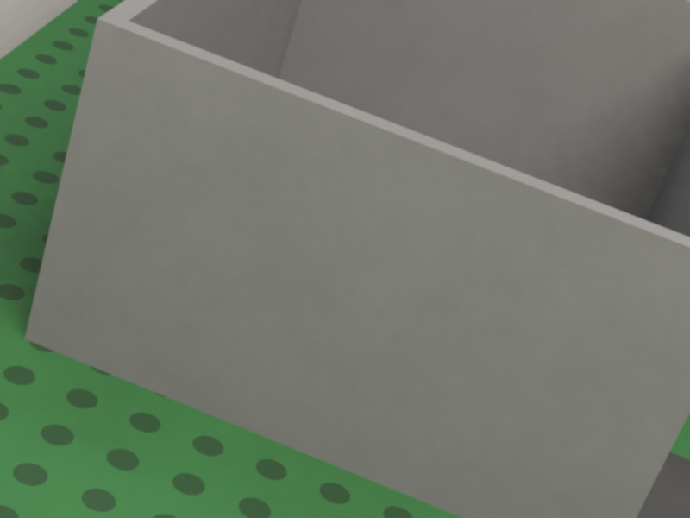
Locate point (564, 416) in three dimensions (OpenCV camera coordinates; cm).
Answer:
(9.8, 7.1, 64.3)

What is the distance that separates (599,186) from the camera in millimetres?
1007

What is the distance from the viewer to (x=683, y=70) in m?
0.959

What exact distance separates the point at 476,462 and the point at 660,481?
12.9cm

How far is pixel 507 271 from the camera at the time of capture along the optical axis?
0.620 m

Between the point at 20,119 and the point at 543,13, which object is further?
the point at 543,13

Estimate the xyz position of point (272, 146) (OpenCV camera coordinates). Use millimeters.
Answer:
(-31, -49, 623)

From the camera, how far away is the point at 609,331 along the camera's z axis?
2.035ft

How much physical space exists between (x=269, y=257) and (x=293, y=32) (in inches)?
15.83

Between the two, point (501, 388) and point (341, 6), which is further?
point (341, 6)

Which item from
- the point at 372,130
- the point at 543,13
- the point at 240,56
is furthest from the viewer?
the point at 543,13

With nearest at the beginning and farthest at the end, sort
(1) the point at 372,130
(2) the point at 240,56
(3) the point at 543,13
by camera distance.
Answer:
(1) the point at 372,130 < (2) the point at 240,56 < (3) the point at 543,13

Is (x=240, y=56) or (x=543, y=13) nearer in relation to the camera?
(x=240, y=56)

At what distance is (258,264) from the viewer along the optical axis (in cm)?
64.9

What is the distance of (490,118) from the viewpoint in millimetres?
1006

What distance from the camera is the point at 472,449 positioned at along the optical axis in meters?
0.662

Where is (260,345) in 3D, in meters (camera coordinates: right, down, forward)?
(-0.039, 0.040, 0.666)

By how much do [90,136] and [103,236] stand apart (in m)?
0.048

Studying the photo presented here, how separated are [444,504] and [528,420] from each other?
2.49 inches

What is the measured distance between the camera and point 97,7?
3.574ft

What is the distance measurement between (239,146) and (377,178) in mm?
63

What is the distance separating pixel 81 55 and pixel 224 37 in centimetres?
22.0

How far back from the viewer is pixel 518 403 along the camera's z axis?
0.646m
